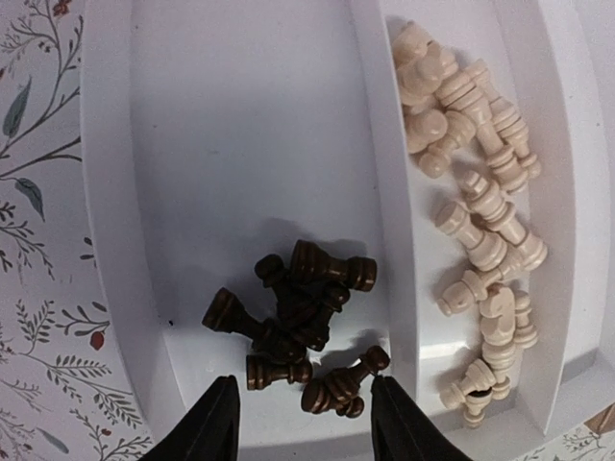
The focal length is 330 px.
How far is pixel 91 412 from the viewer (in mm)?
132

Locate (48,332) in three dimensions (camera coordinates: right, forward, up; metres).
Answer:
(-0.132, 0.127, -0.055)

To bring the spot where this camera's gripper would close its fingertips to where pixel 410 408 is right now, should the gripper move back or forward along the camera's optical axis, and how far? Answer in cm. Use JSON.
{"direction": "back", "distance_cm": 2.2}

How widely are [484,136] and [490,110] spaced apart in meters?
0.012

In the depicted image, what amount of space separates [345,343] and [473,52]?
146 millimetres

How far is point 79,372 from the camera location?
0.130 metres

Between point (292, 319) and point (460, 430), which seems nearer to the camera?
point (292, 319)

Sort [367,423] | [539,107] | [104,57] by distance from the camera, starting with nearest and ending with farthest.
[104,57] → [539,107] → [367,423]

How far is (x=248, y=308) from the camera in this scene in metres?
0.130

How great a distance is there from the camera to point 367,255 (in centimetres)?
13.1

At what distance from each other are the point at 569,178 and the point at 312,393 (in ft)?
0.467

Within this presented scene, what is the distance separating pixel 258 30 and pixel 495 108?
105 millimetres

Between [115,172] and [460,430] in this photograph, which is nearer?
[115,172]

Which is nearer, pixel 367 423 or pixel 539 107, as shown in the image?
pixel 539 107

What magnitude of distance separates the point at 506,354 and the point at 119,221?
0.174 m

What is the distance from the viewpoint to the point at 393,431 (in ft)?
0.230

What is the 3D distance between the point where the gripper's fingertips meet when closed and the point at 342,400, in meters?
0.039

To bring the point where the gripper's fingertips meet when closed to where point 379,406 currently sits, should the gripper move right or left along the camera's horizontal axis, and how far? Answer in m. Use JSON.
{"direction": "right", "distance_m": 0.022}

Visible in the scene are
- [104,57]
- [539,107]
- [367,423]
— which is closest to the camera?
[104,57]

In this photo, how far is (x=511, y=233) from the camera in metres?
0.123

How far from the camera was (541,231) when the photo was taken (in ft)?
0.418

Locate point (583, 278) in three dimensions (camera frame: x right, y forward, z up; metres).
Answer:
(0.164, 0.143, -0.030)

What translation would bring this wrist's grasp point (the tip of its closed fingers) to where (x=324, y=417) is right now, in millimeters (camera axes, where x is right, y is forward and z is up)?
(9, 43, -38)

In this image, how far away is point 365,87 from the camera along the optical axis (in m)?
0.124

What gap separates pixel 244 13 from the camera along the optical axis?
118 millimetres

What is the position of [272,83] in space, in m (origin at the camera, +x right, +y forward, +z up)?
(-0.013, 0.122, 0.057)
